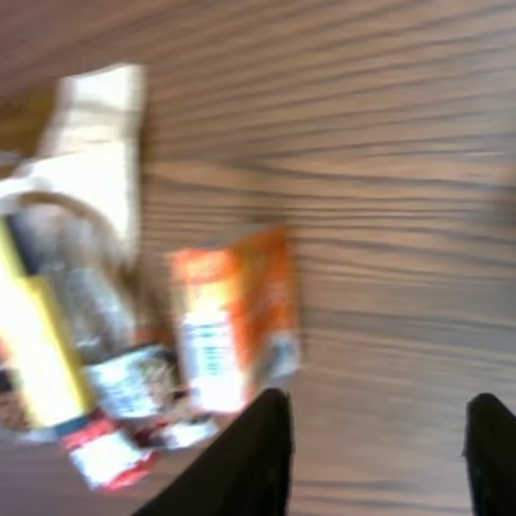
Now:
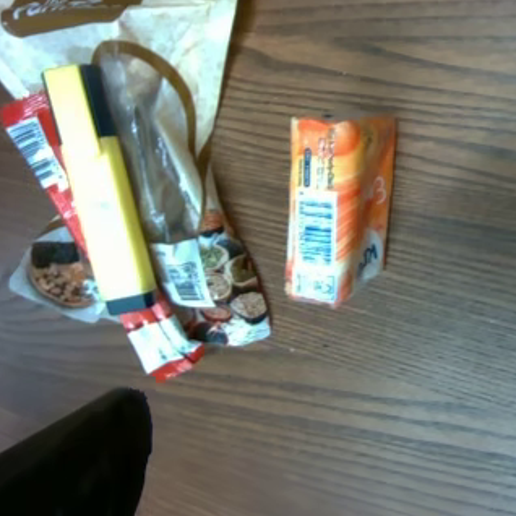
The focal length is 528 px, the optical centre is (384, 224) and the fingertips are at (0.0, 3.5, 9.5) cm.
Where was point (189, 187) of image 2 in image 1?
[119, 307]
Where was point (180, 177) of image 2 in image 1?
[108, 300]
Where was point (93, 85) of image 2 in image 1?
[14, 232]
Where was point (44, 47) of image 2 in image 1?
out of view
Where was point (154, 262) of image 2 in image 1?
[89, 383]
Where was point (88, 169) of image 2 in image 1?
[16, 308]
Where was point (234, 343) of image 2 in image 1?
[183, 444]
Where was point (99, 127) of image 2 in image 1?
[26, 269]
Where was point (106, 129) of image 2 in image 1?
[30, 269]
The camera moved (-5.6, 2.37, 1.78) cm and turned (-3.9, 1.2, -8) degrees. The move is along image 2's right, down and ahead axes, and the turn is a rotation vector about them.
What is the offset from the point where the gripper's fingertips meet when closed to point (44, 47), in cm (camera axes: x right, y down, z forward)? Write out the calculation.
In image 1: out of view, so can't triangulate
Estimated depth ≈ 24.3 cm
Right of the camera ≈ -15.9 cm
Down from the camera ≈ -8.2 cm
Offset = (right, down, depth) − fingertips = (-15.9, -8.2, 24.3) − (0.0, 3.5, 9.5) = (-15.9, -11.7, 14.8) cm
Is that point where the fingertips would close? no
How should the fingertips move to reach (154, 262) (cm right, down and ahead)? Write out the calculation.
In image 1: (89, 383)
Lens distortion: small
Without the rotation = (89, 383) rotated by (3.9, -1.2, 8) degrees = (62, 303)
Parallax in x = 62 − 154 = -92 px
Pixels from centre = 62 − 384 = -322 px
Depth = (focal length × move right − pixels from centre × move ahead) ÷ parallax = (528 × (-5.6) − (-322) × 1.78) ÷ (-92) = (-2956.8 − (-573.16)) ÷ (-92) = -2383.64 ÷ (-92) = 25.9 cm
Right of the camera = (x − centre x) × depth ÷ focal length = (154 − 384) × 25.9 ÷ 528 = -11.3 cm
Down from the camera = (y − centre y) × depth ÷ focal length = (262 − 224) × 25.9 ÷ 528 = 1.9 cm
Offset = (right, down, depth) − fingertips = (-11.3, 1.9, 25.9) − (0.0, 3.5, 9.5) = (-11.3, -1.6, 16.4) cm
Is that point where the fingertips would close? no
